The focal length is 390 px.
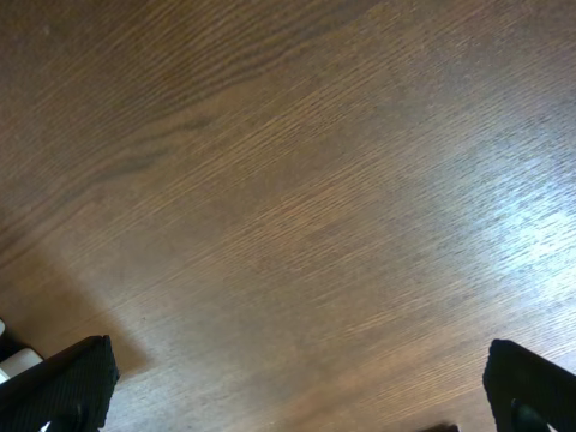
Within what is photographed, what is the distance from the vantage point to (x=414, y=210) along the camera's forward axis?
0.26 meters

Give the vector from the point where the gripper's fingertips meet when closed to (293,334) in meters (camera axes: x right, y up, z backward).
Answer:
(0.003, -0.058, -0.211)

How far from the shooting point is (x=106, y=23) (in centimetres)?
22.6

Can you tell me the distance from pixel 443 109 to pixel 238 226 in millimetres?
151

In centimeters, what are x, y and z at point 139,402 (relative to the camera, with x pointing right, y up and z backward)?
(-13.4, -16.9, -35.4)

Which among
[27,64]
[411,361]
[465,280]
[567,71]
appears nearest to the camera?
[567,71]

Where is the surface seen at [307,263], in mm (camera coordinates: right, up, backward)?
(14, -34, -279)

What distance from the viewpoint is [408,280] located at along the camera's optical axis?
0.28 meters

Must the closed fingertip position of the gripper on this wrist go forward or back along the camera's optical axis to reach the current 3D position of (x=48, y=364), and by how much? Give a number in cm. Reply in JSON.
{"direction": "back", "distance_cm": 1.9}

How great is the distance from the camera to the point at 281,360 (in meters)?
0.32

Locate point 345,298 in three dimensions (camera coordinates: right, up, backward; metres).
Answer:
(0.042, -0.061, -0.288)

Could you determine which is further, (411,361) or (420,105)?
(411,361)

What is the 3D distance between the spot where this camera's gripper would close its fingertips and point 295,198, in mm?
171

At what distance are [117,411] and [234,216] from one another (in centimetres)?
23.6

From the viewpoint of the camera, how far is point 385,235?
0.867 feet

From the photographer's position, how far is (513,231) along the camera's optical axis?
0.834ft

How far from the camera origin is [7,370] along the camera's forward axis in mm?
317

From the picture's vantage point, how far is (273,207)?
26.3cm

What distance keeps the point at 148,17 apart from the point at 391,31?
138mm

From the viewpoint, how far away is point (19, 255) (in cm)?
29.9

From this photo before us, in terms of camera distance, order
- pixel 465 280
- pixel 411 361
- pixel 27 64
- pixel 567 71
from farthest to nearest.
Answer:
pixel 411 361 → pixel 465 280 → pixel 27 64 → pixel 567 71

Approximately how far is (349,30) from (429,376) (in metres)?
0.26

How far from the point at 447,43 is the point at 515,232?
130mm

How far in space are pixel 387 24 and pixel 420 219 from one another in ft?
0.40

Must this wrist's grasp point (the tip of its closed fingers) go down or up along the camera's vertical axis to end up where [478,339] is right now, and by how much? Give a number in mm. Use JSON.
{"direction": "down", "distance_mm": 59}

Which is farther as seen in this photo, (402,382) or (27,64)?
(402,382)

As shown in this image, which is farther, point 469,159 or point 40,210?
point 40,210
